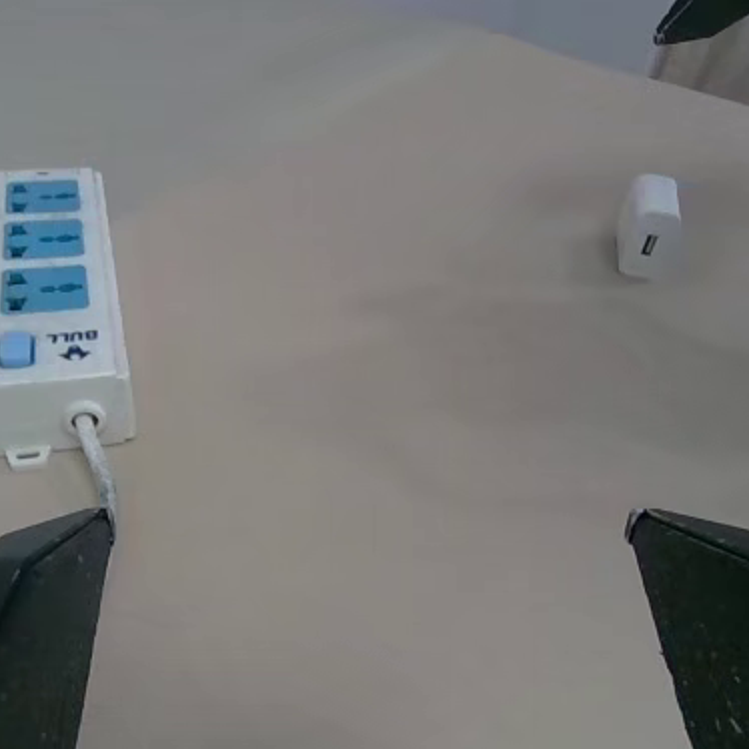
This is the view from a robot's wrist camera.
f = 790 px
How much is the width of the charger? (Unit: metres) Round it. 0.03 m
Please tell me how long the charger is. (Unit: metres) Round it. 0.05 m
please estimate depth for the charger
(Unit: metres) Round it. 0.39 m
